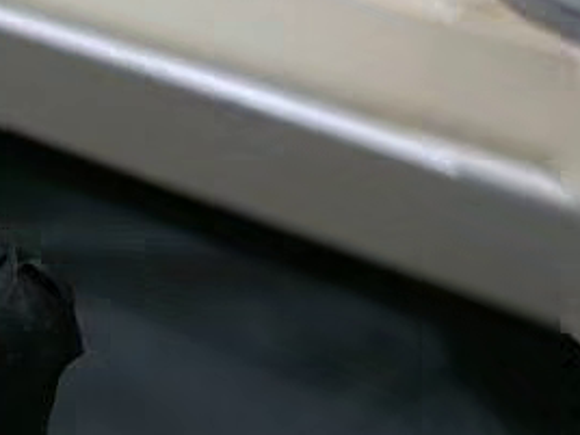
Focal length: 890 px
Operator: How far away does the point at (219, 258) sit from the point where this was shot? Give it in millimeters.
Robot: It's about 171 mm away.
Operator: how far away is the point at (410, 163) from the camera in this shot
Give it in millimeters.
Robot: Estimated at 145 mm.
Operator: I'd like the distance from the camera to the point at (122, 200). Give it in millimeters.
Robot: I'd estimate 180 mm.
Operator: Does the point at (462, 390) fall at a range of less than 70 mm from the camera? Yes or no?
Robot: no
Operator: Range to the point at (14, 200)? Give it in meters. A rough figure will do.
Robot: Its depth is about 0.18 m.
